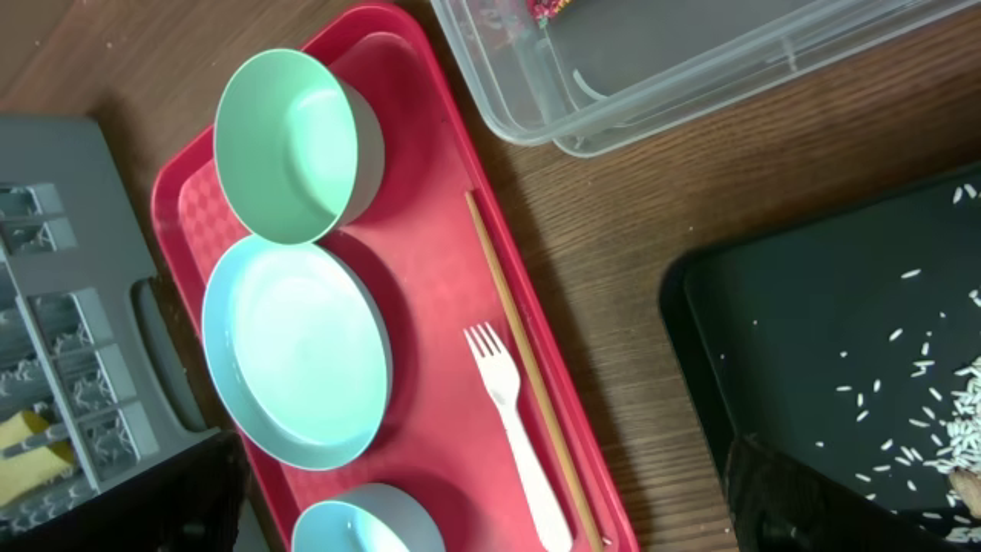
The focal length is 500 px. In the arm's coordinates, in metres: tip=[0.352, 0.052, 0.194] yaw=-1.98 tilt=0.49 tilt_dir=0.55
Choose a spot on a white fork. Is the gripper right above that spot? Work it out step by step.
White fork: pixel (495, 362)
Where the gripper would land: (633, 284)
Gap right in the picture ≈ -0.080 m
Gap up in the picture ≈ -0.053 m
Picture right, in the arm's axes = (cos(yaw), sin(yaw)) = (cos(-1.98), sin(-1.98)) = (-0.398, -0.917)
Picture up, in the arm's axes = (-sin(yaw), cos(yaw)) = (0.917, -0.398)
Move = gap right × picture right + gap up × picture up = -0.080 × (-0.398, -0.917) + (-0.053) × (0.917, -0.398) = (-0.017, 0.094) m
Goal = tip + move = (0.352, 0.052) + (-0.017, 0.094) = (0.335, 0.146) m
Distance to move = √((-0.017)² + 0.094²) = 0.096 m
Lined up (within 0.02 m)? 0.096 ≥ 0.02, so no
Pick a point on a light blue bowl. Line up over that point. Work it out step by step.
Light blue bowl: pixel (393, 520)
Where the gripper would land: (633, 284)
Gap right in the picture ≈ -0.146 m
Gap up in the picture ≈ -0.168 m
Picture right, in the arm's axes = (cos(yaw), sin(yaw)) = (cos(-1.98), sin(-1.98)) = (-0.398, -0.917)
Picture up, in the arm's axes = (-sin(yaw), cos(yaw)) = (0.917, -0.398)
Move = gap right × picture right + gap up × picture up = -0.146 × (-0.398, -0.917) + (-0.168) × (0.917, -0.398) = (-0.096, 0.201) m
Goal = tip + move = (0.352, 0.052) + (-0.096, 0.201) = (0.256, 0.253) m
Distance to move = √((-0.096)² + 0.201²) = 0.223 m
Lined up to begin with (within 0.02 m)? 0.223 ≥ 0.02, so no
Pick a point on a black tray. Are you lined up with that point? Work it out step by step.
Black tray: pixel (785, 298)
Where the gripper would land: (633, 284)
Gap right in the picture ≈ 0.074 m
Gap up in the picture ≈ 0.000 m
Picture right, in the arm's axes = (cos(yaw), sin(yaw)) = (cos(-1.98), sin(-1.98)) = (-0.398, -0.917)
Picture up, in the arm's axes = (-sin(yaw), cos(yaw)) = (0.917, -0.398)
Move = gap right × picture right + gap up × picture up = 0.074 × (-0.398, -0.917) + 0.000 × (0.917, -0.398) = (-0.029, -0.068) m
Goal = tip + move = (0.352, 0.052) + (-0.029, -0.068) = (0.323, -0.016) m
Distance to move = √((-0.029)² + (-0.068)²) = 0.074 m
Lined up (within 0.02 m)? 0.074 ≥ 0.02, so no
